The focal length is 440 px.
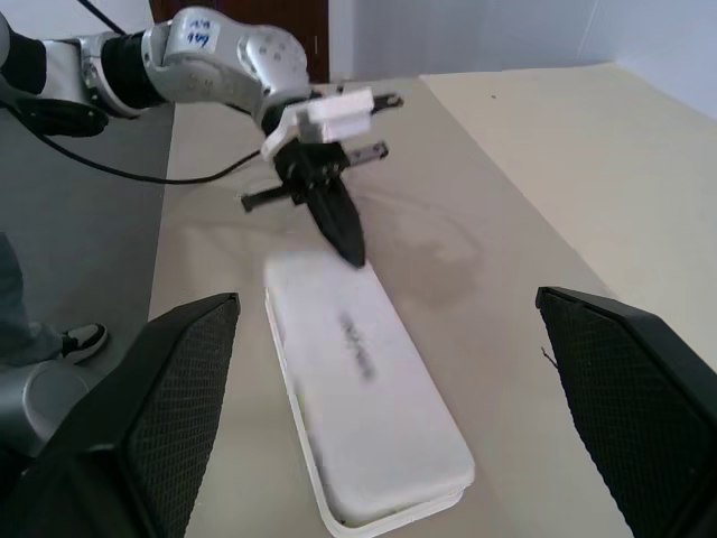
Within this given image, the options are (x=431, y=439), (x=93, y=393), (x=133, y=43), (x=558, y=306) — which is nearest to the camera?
(x=93, y=393)

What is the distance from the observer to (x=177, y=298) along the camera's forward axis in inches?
14.11

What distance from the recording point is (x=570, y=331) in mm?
89

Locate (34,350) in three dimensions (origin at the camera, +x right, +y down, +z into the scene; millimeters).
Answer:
(-730, 188, 1000)

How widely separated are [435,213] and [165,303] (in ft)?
0.878

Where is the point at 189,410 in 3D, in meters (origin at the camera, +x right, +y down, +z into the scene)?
(-0.027, 0.023, 0.072)

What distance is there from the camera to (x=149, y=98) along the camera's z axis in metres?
0.369

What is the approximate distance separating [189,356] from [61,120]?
1.287ft

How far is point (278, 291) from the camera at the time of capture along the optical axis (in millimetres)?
345

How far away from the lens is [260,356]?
1.057ft

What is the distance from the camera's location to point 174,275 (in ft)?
1.239

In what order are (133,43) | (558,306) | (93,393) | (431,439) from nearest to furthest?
1. (93,393)
2. (558,306)
3. (431,439)
4. (133,43)

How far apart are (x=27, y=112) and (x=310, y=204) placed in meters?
0.247

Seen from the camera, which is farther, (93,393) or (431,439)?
(431,439)

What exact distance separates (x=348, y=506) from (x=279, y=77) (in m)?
0.293

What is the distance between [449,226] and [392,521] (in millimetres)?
275

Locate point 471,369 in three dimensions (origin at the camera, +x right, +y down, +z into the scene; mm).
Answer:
(84, 72, 315)

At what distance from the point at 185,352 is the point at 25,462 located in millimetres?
443

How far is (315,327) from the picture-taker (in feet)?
1.044

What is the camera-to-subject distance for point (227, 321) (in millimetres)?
96

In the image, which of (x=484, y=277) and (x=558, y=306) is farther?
(x=484, y=277)

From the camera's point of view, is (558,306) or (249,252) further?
(249,252)

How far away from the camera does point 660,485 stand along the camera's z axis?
0.207 feet
